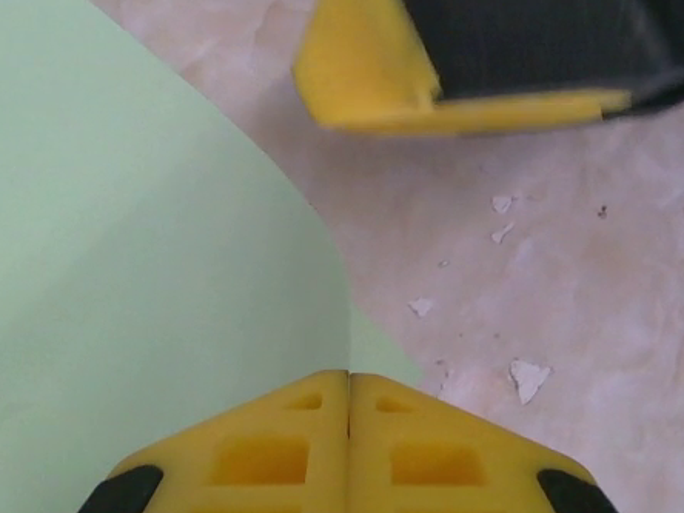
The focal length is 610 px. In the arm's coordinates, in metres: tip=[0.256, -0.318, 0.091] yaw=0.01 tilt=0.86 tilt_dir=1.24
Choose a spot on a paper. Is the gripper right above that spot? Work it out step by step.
Paper: at (96, 271)
Where the gripper would land: (243, 402)
Gap right in the image: about -0.041 m
Gap up in the image: about 0.031 m
Image right, in the arm's axes = (cos(yaw), sin(yaw)) = (cos(0.01), sin(0.01)) = (1.000, 0.010)
Image up, in the arm's axes = (-sin(yaw), cos(yaw)) = (-0.010, 1.000)
Move = gap right * image right + gap up * image up = -0.041 * (1.000, 0.010) + 0.031 * (-0.010, 1.000) = (-0.041, 0.031) m
Target = tip + move = (0.256, -0.318) + (-0.041, 0.031) = (0.215, -0.287) m
Distance to move = sqrt((-0.041)^2 + 0.031^2) = 0.051 m
Lined up (within 0.02 m)? 0.051 >= 0.02, so no
